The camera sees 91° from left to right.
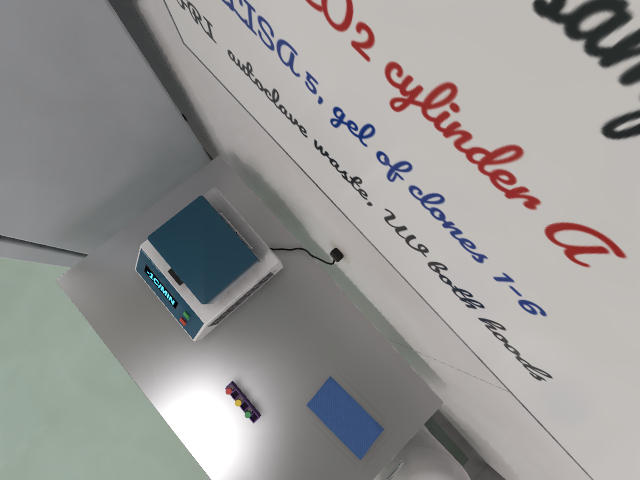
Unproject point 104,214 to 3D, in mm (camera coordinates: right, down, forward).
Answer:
(-790, -93, 1153)

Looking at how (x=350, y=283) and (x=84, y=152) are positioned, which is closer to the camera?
(x=84, y=152)

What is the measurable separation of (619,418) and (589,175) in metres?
0.294

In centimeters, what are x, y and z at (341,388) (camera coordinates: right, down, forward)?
(6.5, 45.0, 95.4)

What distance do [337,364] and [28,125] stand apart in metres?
1.001

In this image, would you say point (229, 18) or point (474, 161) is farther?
point (229, 18)

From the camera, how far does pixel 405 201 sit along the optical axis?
0.344m

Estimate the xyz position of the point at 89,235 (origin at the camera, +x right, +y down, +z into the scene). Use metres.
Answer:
(-0.868, -0.017, 1.186)

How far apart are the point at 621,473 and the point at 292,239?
84.6 cm

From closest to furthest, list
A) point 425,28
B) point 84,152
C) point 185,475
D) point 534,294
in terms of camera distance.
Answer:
point 425,28
point 534,294
point 84,152
point 185,475

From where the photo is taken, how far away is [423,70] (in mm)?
203

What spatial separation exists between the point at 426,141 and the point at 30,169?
3.312ft

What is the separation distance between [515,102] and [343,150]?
22.4 centimetres

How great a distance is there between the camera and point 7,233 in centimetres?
91.5

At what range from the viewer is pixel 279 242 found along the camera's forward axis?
3.380ft

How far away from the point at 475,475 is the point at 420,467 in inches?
30.92

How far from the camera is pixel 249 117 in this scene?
25.89 inches

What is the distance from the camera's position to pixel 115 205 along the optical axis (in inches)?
45.59

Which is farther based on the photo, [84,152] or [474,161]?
[84,152]

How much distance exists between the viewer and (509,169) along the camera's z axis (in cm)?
20.3

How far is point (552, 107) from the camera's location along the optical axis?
0.513ft

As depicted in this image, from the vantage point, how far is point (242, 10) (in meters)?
0.334

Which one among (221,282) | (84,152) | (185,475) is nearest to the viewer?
(221,282)
